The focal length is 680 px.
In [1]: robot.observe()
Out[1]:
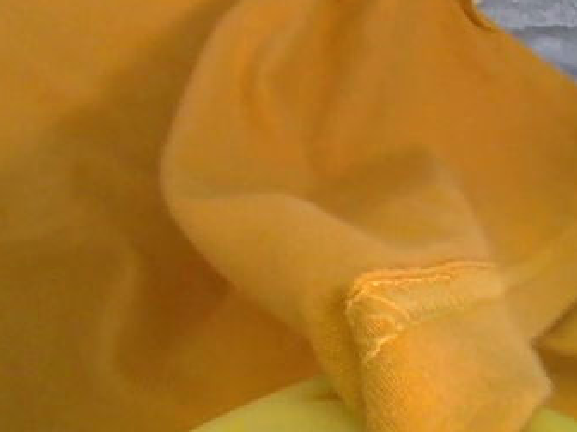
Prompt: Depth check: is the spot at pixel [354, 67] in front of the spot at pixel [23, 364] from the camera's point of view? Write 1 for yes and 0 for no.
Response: 0

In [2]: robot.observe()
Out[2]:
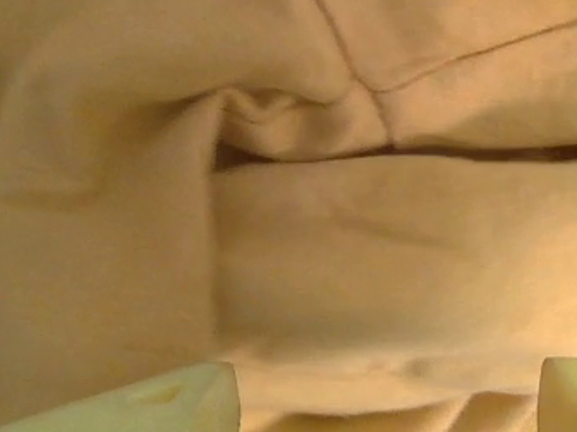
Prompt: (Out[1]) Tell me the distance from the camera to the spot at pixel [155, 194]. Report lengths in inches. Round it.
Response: 9

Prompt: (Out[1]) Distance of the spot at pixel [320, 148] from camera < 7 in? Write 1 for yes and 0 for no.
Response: 0

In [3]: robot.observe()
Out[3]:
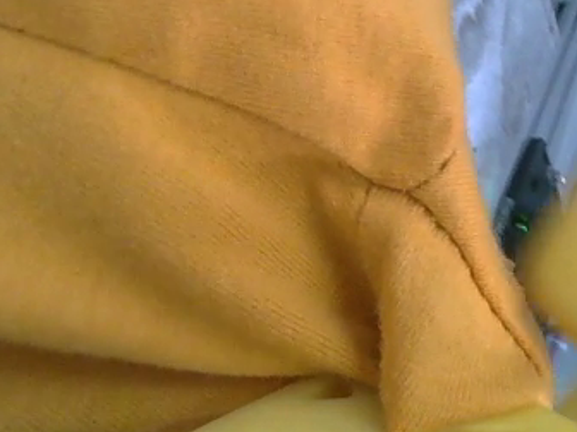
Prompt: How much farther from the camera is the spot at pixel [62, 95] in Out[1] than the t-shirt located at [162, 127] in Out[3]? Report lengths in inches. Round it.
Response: 6

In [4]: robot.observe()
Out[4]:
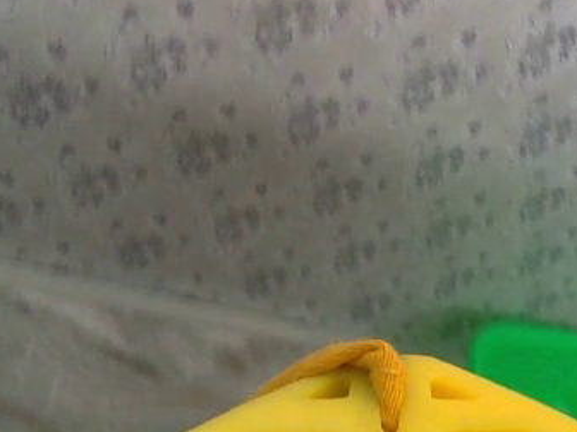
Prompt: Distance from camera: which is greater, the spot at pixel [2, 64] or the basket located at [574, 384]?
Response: basket located at [574, 384]

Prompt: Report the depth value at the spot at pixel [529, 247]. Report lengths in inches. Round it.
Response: 25

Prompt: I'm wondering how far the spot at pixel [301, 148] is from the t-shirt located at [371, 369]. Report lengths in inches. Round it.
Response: 17

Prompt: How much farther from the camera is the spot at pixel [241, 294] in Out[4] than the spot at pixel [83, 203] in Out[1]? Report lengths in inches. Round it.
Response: 17

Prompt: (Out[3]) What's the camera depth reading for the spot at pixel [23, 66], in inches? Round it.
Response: 3

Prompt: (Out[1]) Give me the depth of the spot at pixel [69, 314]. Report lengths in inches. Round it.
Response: 8

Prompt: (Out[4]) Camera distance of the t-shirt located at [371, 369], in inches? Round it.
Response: 3

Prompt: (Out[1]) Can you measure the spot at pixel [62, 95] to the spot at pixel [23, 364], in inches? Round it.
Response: 3

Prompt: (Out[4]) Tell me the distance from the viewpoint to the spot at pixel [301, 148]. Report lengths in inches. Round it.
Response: 20

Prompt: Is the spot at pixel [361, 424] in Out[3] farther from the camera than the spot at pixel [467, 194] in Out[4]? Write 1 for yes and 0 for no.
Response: 0

